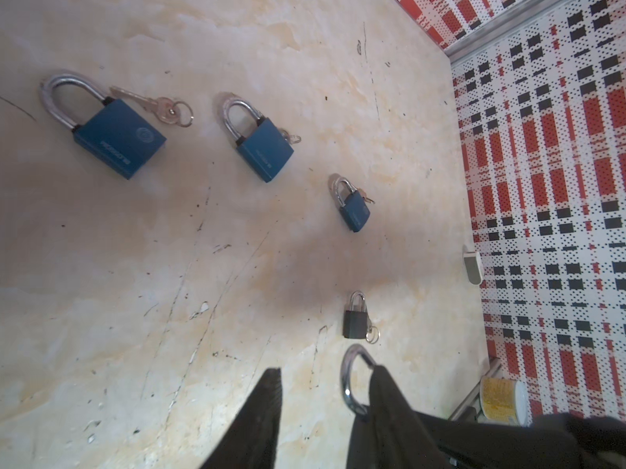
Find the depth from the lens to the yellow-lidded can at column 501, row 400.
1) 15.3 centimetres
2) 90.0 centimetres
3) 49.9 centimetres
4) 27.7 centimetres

3

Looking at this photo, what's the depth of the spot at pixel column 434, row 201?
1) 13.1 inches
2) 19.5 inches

2

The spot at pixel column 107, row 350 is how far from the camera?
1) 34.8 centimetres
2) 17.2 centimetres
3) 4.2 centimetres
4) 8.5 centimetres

2

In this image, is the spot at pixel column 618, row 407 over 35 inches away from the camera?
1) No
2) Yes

1

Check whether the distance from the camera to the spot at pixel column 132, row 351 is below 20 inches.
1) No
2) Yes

2

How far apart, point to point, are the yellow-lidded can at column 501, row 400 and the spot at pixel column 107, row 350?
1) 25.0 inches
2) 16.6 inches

1

